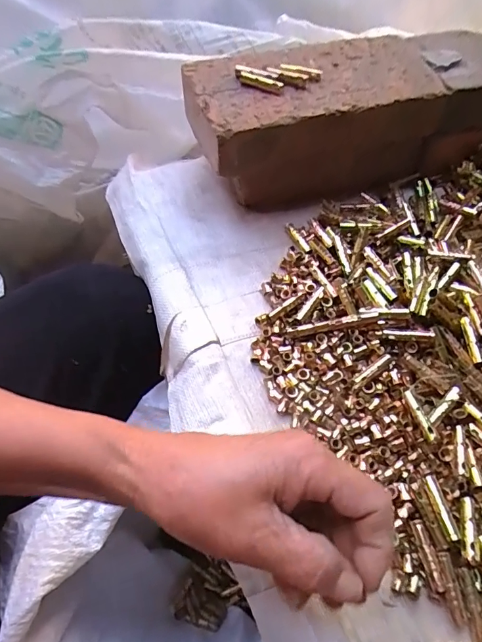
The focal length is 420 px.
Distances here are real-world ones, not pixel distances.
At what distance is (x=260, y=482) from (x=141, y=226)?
30.9 centimetres

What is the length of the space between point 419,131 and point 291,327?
25.2cm

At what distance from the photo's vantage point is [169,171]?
47.5 centimetres

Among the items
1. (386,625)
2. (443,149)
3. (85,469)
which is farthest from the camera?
(443,149)

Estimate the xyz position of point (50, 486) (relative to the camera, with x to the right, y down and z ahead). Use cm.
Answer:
(-10.4, 9.1, 23.1)

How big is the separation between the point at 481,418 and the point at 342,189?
10.85 inches

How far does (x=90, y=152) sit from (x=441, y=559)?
1.777ft

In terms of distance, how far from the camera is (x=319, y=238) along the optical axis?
419mm

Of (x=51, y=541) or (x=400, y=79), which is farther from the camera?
(x=400, y=79)

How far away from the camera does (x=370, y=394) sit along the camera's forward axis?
1.079 feet

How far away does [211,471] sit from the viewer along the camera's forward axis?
197mm

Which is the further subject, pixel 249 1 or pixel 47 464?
pixel 249 1

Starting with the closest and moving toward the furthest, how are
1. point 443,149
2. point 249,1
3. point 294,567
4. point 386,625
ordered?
1. point 294,567
2. point 386,625
3. point 443,149
4. point 249,1

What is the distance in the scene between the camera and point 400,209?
1.421ft

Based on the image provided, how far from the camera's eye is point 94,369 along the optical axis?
0.380m

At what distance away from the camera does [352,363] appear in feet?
1.124

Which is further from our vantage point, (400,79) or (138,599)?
(138,599)

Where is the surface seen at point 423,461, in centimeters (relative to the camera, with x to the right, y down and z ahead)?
(13.0, 10.0, 30.1)

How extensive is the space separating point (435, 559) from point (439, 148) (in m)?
0.397

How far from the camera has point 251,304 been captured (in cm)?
38.2

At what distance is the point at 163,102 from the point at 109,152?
0.136 m

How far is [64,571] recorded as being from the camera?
1.033 feet

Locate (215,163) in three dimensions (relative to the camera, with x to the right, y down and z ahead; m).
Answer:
(-0.024, -0.144, 0.386)
